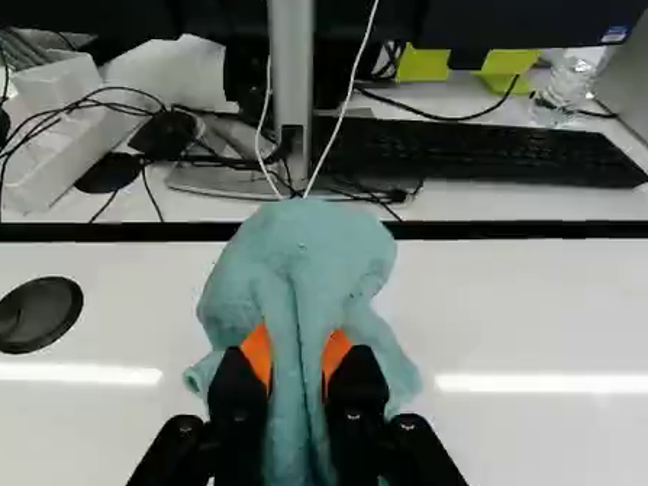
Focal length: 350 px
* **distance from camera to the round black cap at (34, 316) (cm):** 31.6
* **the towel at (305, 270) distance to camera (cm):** 14.3
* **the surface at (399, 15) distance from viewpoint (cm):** 41.3
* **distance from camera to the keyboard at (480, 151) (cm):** 49.0
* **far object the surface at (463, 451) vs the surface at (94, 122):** surface at (94, 122)
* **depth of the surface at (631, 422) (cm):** 29.6
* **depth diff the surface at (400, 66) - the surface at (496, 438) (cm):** 22.2
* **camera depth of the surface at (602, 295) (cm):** 38.6
